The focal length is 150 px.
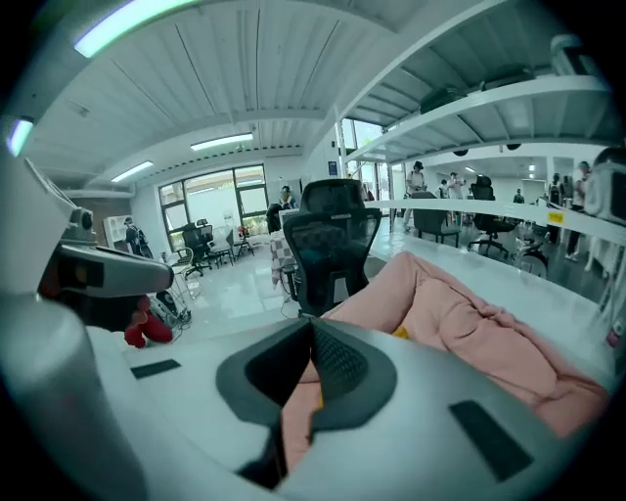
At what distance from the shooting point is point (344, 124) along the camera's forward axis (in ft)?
13.83

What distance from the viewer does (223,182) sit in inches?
145.64

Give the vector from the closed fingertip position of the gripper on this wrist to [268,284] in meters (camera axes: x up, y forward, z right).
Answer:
(-0.524, 2.035, -0.672)

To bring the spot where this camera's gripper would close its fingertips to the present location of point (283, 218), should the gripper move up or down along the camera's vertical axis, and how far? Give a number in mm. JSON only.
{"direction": "up", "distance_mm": 385}

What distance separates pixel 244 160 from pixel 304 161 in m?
1.78

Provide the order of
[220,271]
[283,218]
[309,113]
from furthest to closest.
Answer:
[220,271] > [309,113] > [283,218]

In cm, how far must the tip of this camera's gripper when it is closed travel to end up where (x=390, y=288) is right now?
37.6

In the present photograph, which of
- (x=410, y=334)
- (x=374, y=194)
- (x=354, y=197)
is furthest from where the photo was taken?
(x=374, y=194)

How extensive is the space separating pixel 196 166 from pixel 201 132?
1.65 meters

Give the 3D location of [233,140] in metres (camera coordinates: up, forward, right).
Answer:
(1.957, 2.154, -1.470)

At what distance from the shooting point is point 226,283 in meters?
2.26

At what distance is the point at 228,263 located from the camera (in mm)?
3188

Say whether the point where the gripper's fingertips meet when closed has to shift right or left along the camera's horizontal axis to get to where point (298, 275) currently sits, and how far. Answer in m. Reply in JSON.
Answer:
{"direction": "left", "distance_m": 0.088}

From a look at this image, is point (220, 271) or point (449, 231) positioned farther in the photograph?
point (220, 271)

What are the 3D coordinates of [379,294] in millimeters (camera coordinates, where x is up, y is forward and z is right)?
(-143, 406, 198)

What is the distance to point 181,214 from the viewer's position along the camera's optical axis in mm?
3520

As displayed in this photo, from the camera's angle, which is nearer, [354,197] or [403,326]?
[403,326]

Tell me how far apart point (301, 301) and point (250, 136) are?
2.92m

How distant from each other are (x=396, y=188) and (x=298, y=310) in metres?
5.54

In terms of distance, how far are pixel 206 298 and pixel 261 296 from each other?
0.86 metres

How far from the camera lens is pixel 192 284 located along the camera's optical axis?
2.23 meters

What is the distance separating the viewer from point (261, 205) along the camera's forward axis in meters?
4.23

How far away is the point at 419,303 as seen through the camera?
1.017 feet

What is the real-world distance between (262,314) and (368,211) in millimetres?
1476

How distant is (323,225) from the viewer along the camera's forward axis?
0.68 m

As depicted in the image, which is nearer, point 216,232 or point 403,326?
point 403,326

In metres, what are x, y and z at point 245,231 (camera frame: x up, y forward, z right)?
(0.429, 3.946, -1.942)
